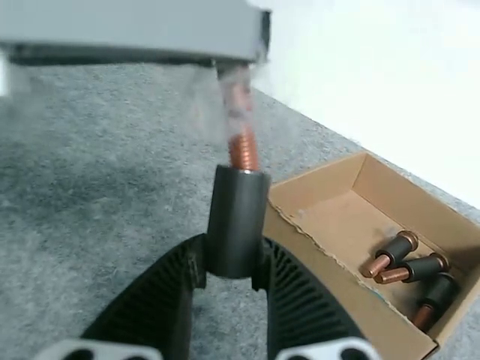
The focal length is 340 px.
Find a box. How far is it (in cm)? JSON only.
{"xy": [332, 214], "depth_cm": 36.2}
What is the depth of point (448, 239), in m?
0.318
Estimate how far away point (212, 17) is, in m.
0.086
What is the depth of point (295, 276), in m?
0.103
